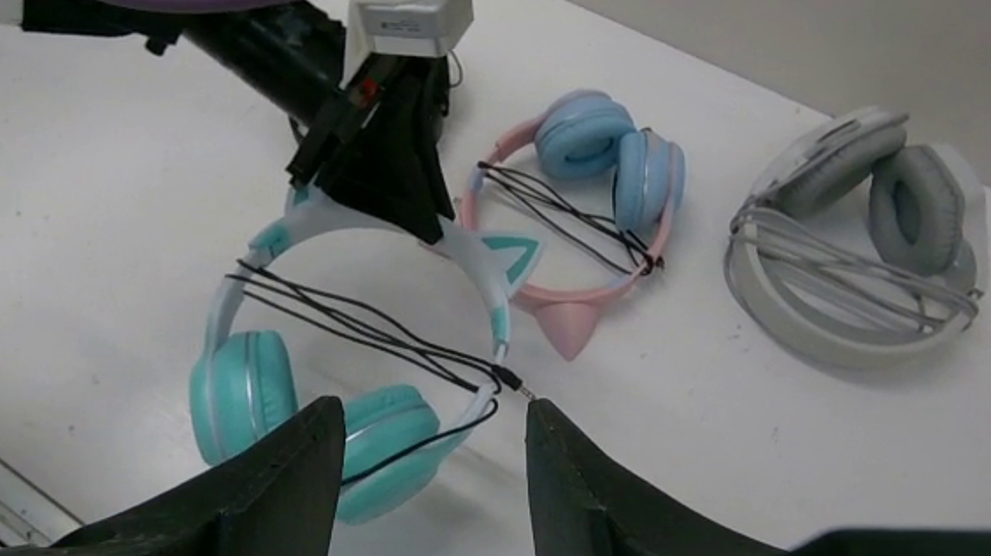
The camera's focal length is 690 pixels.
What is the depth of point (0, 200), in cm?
61.2
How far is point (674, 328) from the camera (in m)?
0.58
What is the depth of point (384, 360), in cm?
55.3
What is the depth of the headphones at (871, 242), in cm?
56.3
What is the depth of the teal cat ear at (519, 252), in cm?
45.5
